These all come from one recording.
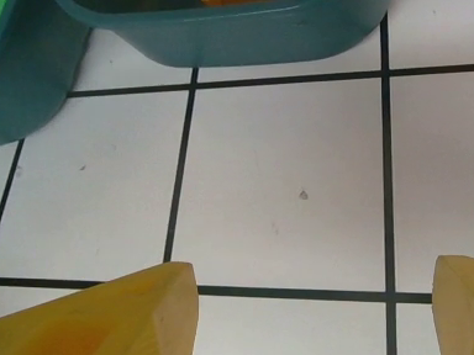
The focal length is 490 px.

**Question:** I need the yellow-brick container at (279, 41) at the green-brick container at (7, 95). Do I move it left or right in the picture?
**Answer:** left

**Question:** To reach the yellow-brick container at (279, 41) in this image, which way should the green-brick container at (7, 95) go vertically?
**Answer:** up

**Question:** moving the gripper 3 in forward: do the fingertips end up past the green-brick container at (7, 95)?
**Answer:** No

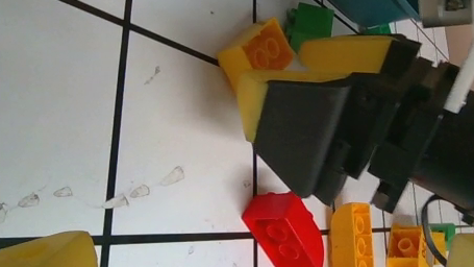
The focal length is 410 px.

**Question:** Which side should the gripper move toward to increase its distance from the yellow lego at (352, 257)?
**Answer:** left

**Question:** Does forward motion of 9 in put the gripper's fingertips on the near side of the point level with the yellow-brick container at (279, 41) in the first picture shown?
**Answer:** No

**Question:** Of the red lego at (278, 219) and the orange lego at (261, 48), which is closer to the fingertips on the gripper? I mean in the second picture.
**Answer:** red lego

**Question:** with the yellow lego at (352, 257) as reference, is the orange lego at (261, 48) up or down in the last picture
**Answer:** up

